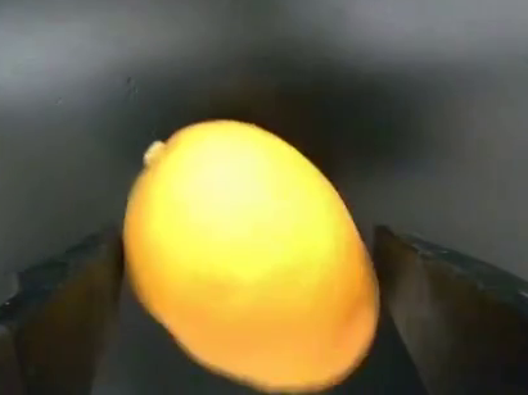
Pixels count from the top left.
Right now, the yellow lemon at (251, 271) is 0.022 metres from the gripper tips.
